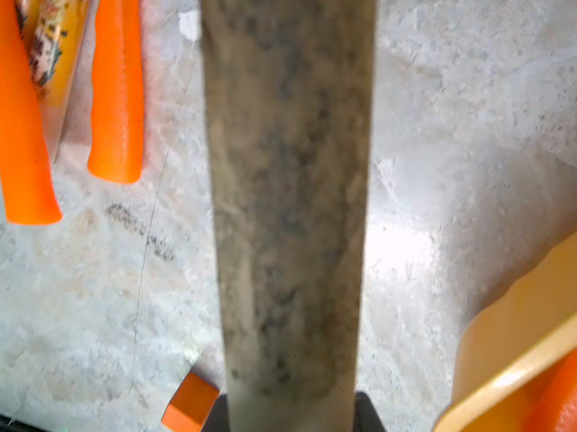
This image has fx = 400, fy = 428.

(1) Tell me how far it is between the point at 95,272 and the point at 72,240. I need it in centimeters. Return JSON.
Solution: {"result_cm": 2.9}
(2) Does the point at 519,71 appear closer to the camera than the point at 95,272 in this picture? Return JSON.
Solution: {"result": true}
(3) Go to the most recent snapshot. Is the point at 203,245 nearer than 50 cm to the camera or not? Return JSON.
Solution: {"result": true}
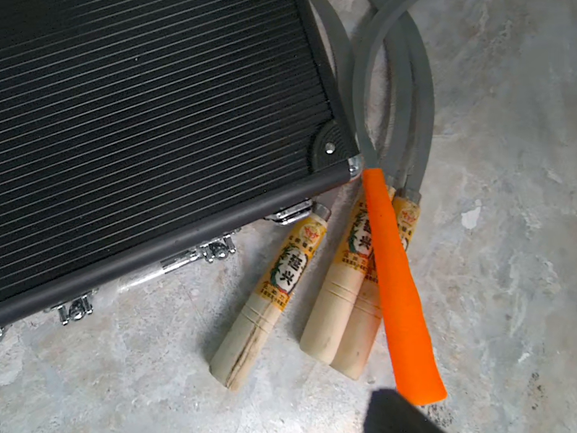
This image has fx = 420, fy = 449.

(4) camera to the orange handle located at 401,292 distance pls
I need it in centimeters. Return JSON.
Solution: {"result_cm": 32.0}
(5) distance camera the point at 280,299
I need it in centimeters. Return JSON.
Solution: {"result_cm": 30.5}
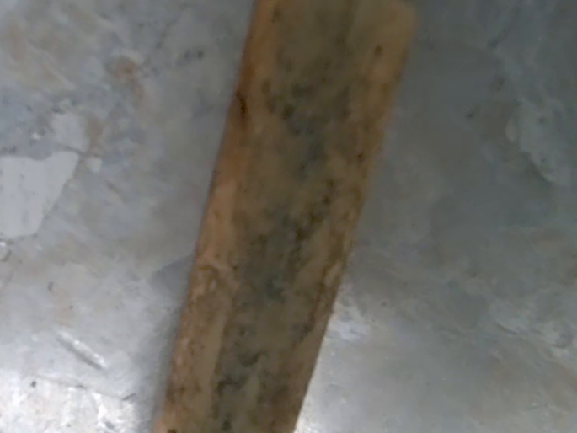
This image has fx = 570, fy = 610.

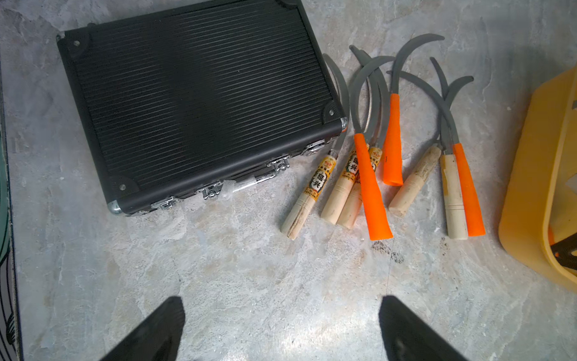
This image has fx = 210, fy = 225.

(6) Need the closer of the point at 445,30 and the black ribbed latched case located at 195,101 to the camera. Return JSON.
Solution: {"result": "black ribbed latched case located at 195,101"}
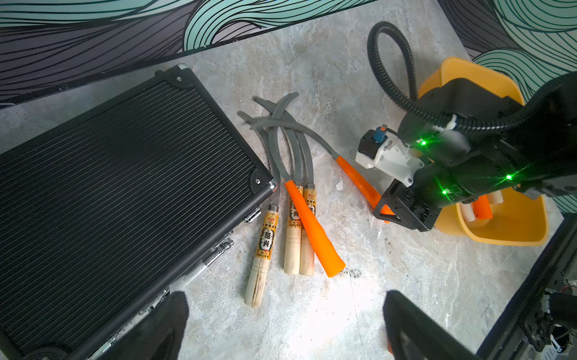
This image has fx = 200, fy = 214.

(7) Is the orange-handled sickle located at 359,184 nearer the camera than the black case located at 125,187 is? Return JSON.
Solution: {"result": false}
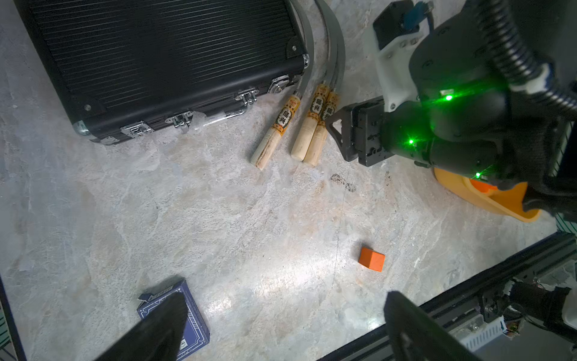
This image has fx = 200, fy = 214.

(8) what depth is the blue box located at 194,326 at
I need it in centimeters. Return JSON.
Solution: {"result_cm": 28.6}
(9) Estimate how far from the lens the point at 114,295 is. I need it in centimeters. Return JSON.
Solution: {"result_cm": 27.6}
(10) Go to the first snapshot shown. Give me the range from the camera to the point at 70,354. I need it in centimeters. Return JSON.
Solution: {"result_cm": 38.7}
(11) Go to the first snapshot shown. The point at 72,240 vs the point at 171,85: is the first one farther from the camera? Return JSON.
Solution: {"result": true}
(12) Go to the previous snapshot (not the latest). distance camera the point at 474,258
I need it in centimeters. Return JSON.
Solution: {"result_cm": 43.3}
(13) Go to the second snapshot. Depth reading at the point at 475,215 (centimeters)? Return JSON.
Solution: {"result_cm": 39.5}
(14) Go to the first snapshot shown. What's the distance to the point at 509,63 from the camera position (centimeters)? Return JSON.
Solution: {"result_cm": 16.0}
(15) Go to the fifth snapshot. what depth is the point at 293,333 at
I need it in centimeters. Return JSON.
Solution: {"result_cm": 30.8}
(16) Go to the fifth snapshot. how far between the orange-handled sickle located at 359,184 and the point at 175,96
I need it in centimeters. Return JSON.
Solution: {"result_cm": 31.7}
